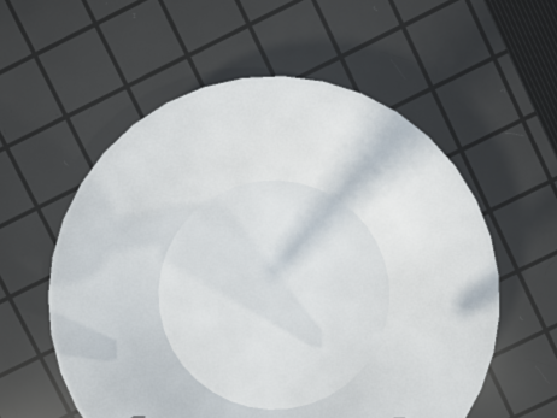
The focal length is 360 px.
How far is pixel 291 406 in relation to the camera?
0.562 ft

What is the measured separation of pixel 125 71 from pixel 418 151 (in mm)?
143

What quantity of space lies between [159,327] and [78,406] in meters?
0.046

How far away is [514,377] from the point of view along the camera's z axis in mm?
177

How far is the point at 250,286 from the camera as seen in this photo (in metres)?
0.173

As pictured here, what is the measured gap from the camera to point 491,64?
0.180 metres

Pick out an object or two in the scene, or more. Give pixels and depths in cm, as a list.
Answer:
- plate (274,296): 17.3 cm

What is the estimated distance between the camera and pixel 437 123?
17.9 cm

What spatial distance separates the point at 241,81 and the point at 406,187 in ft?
0.284

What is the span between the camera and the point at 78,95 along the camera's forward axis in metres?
0.178

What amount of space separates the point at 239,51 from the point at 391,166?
92mm

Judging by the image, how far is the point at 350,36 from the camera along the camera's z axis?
0.591 ft

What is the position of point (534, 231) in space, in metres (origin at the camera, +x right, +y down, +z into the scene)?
(0.126, 0.012, 0.178)

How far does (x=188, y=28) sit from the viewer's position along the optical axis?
0.180m

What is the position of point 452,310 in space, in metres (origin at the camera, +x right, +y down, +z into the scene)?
(0.079, 0.046, 0.162)
